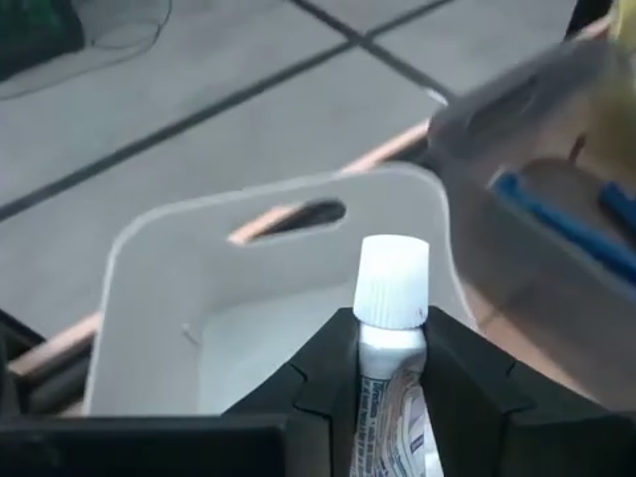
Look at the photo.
### Where in the image do you see a light grey bin, and how far from the camera (in centimetres)?
(256, 252), 21.8 cm

### Is a small white tube in the frame?
Yes

